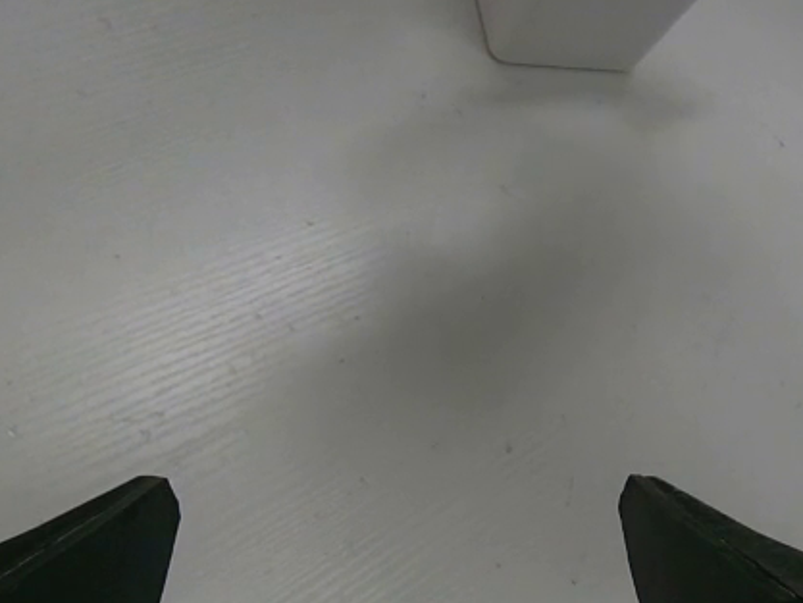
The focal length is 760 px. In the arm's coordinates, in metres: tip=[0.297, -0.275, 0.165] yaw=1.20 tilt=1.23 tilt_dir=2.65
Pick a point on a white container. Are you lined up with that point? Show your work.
White container: pixel (555, 8)
Spot straight below the gripper: (284, 574)
Gap right in the picture ≈ 0.106 m
Gap up in the picture ≈ 0.258 m
Picture right, in the arm's axes = (cos(yaw), sin(yaw)) = (cos(1.20), sin(1.20)) = (0.362, 0.932)
Picture up, in the arm's axes = (-sin(yaw), cos(yaw)) = (-0.932, 0.362)
Move = gap right × picture right + gap up × picture up = 0.106 × (0.362, 0.932) + 0.258 × (-0.932, 0.362) = (-0.202, 0.192) m
New position = tip + move = (0.297, -0.275) + (-0.202, 0.192) = (0.095, -0.083) m
Distance to move = √((-0.202)² + 0.192²) = 0.279 m
Lined up (within 0.02 m)? 0.279 ≥ 0.02, so no
